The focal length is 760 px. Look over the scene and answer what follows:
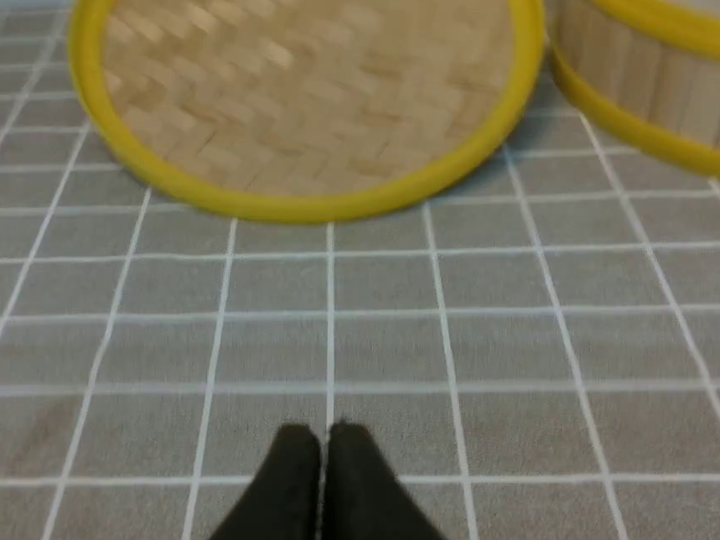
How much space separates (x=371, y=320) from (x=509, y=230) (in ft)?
0.293

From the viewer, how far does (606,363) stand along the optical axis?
1.000 ft

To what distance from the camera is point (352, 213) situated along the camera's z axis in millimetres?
365

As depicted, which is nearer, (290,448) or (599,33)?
(290,448)

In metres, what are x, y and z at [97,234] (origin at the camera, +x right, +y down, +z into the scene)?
(-0.126, -0.017, 0.358)

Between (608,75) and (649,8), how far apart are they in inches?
1.66

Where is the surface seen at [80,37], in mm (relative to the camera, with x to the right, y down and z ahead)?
(-150, -125, 403)

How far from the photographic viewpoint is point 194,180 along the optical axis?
1.199 ft

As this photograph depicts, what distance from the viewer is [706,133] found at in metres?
0.383

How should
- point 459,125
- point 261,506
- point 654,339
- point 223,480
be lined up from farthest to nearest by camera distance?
point 459,125, point 654,339, point 223,480, point 261,506

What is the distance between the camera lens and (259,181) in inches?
14.51

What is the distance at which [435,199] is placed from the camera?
1.253 feet

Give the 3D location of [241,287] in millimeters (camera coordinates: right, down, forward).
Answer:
(-52, 8, 333)

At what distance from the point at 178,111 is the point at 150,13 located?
72 millimetres

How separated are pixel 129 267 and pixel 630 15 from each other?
26.7cm

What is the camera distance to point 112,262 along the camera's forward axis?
0.343 metres

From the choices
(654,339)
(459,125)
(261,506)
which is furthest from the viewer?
(459,125)

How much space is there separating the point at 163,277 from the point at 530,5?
0.808 ft

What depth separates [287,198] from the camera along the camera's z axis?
36.2cm

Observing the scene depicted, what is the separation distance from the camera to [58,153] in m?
0.408

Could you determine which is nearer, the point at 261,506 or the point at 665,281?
the point at 261,506

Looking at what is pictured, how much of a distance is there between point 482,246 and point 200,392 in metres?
0.148
